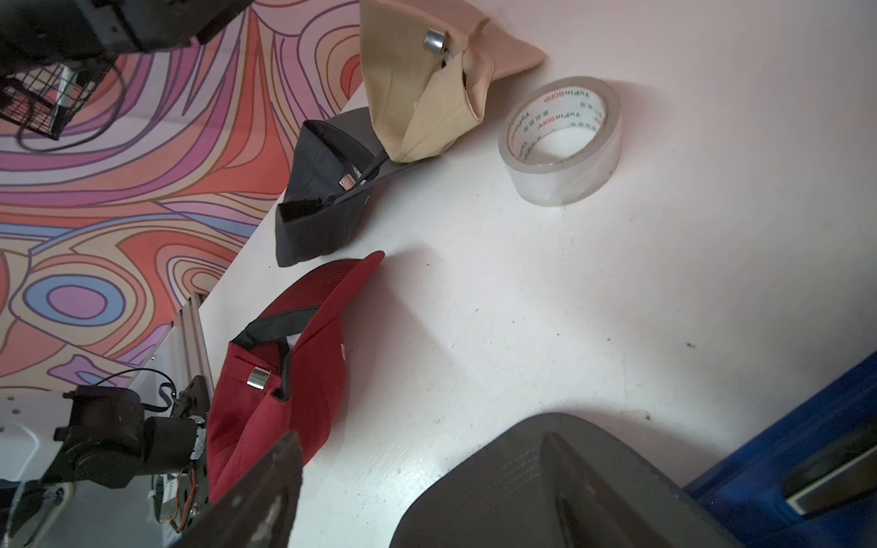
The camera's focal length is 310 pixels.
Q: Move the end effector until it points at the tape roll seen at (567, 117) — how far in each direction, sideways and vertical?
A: 14.0 centimetres to the right, then 8.2 centimetres up
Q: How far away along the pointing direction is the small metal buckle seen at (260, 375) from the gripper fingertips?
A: About 18.7 centimetres
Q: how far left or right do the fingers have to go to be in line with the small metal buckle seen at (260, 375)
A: 17.8 centimetres to the left
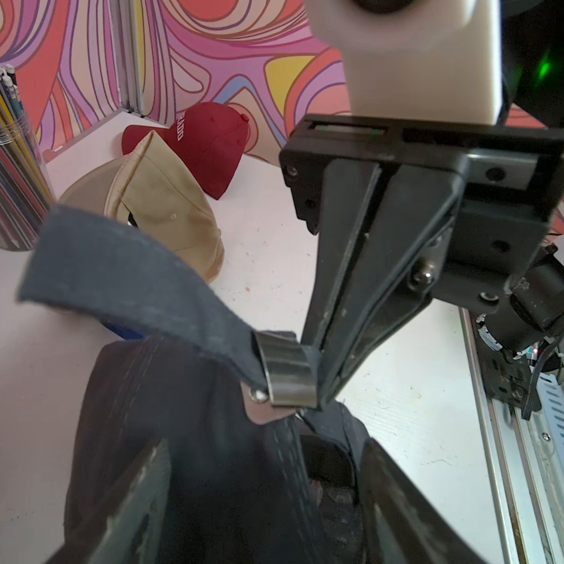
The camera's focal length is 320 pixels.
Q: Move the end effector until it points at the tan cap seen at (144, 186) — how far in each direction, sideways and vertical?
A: 14.7 centimetres to the left, then 0.3 centimetres up
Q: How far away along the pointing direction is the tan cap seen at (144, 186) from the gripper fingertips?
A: About 34.4 centimetres
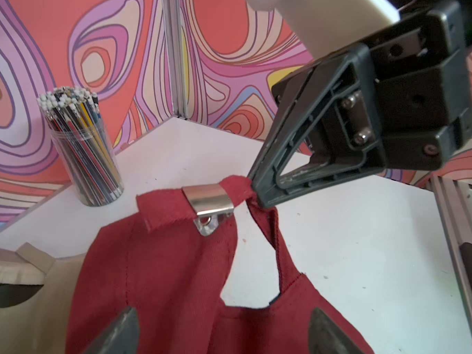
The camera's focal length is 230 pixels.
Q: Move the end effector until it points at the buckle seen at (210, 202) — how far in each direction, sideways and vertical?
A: 0.4 centimetres to the left, then 3.8 centimetres up
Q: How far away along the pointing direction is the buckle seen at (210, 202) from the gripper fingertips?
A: About 2.4 centimetres
